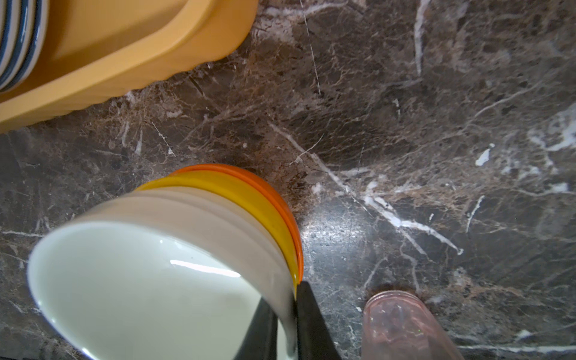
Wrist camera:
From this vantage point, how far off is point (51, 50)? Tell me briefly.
Depth: 17.9 cm.
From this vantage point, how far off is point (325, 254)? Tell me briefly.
Depth: 17.7 cm.
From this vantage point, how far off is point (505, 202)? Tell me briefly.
Depth: 13.9 cm.
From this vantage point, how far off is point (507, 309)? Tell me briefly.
Depth: 15.6 cm.
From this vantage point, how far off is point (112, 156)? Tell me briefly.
Depth: 20.0 cm.
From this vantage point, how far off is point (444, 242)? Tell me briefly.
Depth: 15.4 cm.
